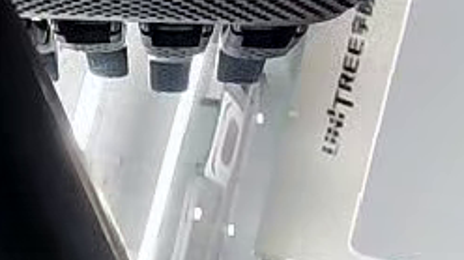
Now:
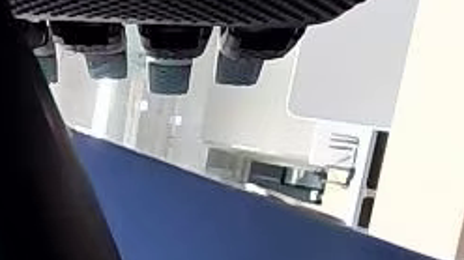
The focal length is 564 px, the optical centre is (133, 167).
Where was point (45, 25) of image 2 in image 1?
on the gripper
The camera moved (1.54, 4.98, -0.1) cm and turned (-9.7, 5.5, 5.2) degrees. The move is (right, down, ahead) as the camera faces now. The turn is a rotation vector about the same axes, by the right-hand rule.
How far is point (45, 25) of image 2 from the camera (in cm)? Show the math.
Same point in image 1: it moves with the camera, so can't triangulate
Estimated depth ~ 11.2 cm
